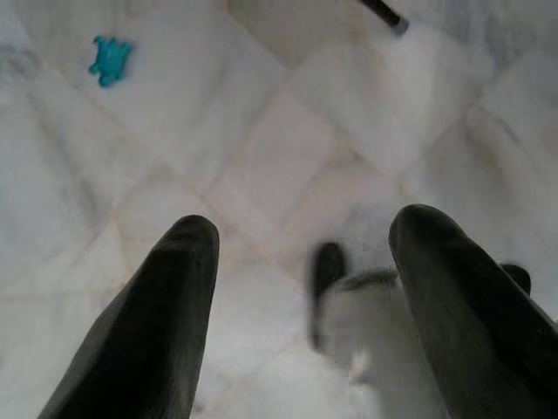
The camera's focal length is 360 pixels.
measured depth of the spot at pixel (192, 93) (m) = 0.666
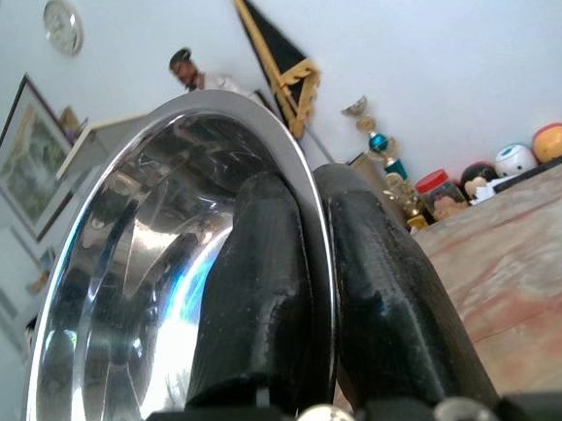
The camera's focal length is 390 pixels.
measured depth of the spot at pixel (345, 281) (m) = 0.062
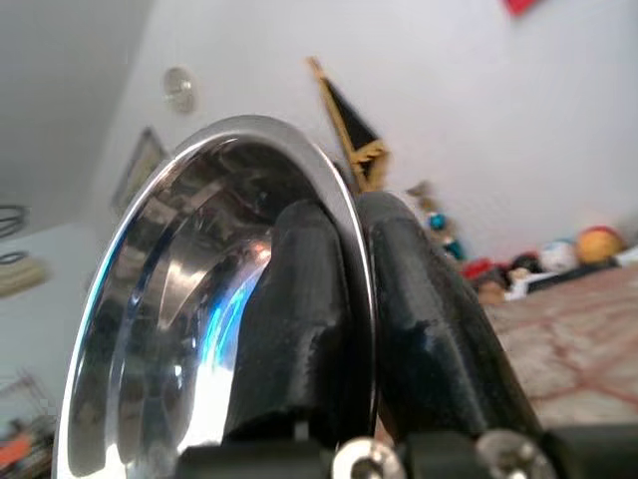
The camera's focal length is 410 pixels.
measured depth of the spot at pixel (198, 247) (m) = 0.168
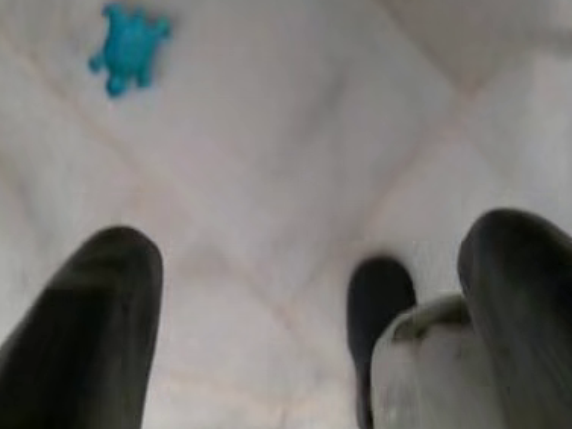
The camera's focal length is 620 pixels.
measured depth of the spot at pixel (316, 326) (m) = 0.642
